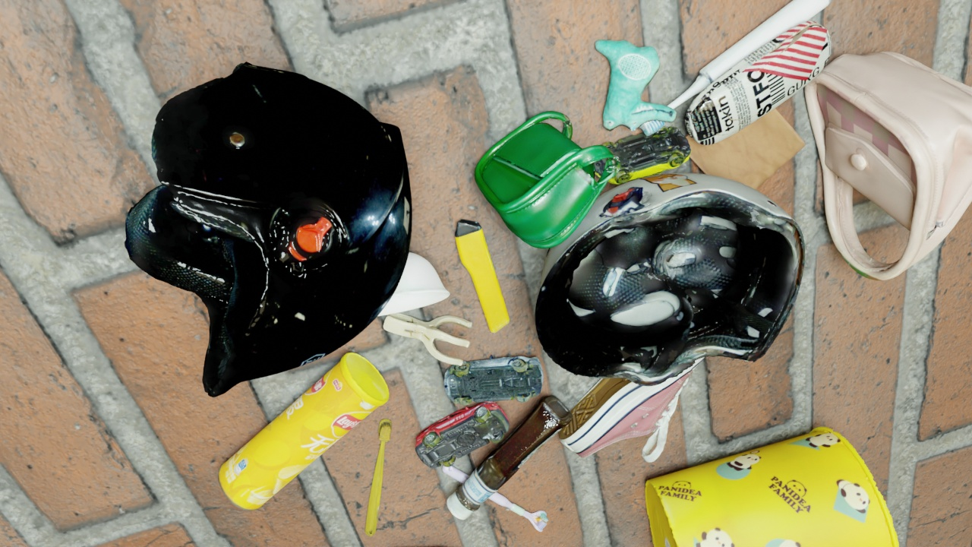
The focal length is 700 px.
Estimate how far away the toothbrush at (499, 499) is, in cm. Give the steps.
Edge pixels: (446, 465), (545, 526)
Real size parallel to the image plane ~ 15.9 cm
Size in pixels = sqrt((545 - 446)**2 + (526 - 465)**2) = 116 px
Distance from the camera = focal length * real size / size in pixels = 700 * 15.9 / 116 = 95.9 cm
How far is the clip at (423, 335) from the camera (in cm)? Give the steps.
Edge pixels: (384, 318), (469, 346)
Real size parallel to the image plane ~ 10.0 cm
Size in pixels = sqrt((469 - 384)**2 + (346 - 318)**2) = 89 px
Distance from the camera = focal length * real size / size in pixels = 700 * 10.0 / 89 = 78.7 cm
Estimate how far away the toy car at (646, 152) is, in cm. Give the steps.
Edge pixels: (615, 162), (689, 143)
Real size parallel to the image plane ~ 8.1 cm
Size in pixels = sqrt((689 - 615)**2 + (162 - 143)**2) = 76 px
Distance from the camera = focal length * real size / size in pixels = 700 * 8.1 / 76 = 74.6 cm
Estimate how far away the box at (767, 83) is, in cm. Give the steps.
Edge pixels: (690, 135), (828, 32)
Real size parallel to the image plane ~ 17.4 cm
Size in pixels = sqrt((828 - 690)**2 + (135 - 32)**2) = 172 px
Distance from the camera = focal length * real size / size in pixels = 700 * 17.4 / 172 = 70.8 cm
